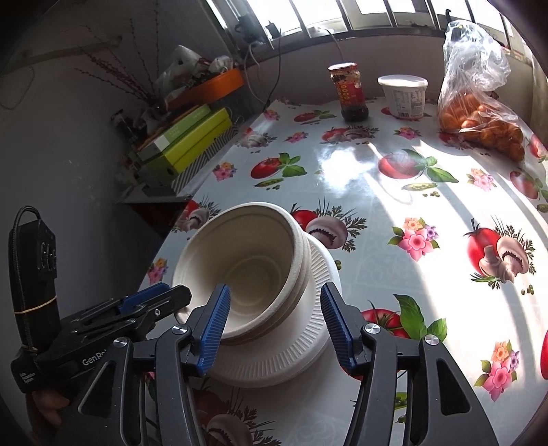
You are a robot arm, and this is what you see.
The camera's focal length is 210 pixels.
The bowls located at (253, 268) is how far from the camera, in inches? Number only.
8.4
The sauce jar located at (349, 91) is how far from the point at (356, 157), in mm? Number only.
182
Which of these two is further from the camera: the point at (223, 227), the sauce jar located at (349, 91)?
sauce jar located at (349, 91)
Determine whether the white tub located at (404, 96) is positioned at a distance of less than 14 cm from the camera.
No
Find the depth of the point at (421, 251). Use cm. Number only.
18.0
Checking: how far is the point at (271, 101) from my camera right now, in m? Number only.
0.662
